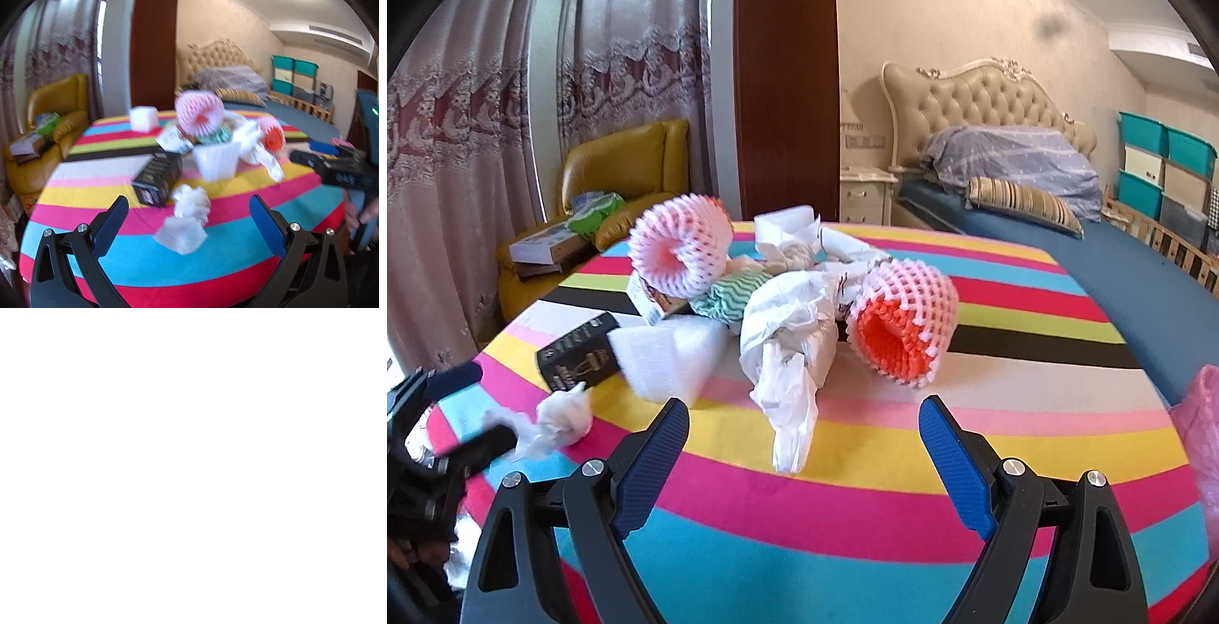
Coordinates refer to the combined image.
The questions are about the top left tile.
Tell me the distance from the viewpoint to the white foam block at pixel (181, 234). No need to be exact.
128 mm
What would you say the width of the black box at pixel (159, 180) is? No need to be exact.
55 mm
Need the closer of the white bag at pixel (258, 146) and the foam sheet at pixel (215, 161) to the camera.
the foam sheet
